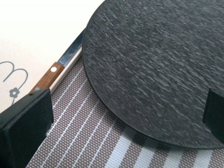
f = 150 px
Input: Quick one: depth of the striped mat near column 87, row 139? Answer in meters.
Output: 0.148 meters.
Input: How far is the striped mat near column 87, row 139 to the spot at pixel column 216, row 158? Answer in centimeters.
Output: 12.0 centimeters.
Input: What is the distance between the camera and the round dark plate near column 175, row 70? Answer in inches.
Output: 6.4 inches.
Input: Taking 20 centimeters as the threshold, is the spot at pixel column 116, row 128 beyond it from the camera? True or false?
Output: False.
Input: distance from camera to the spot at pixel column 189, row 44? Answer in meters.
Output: 0.174 meters.
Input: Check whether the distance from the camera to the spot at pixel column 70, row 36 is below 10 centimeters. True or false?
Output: False.
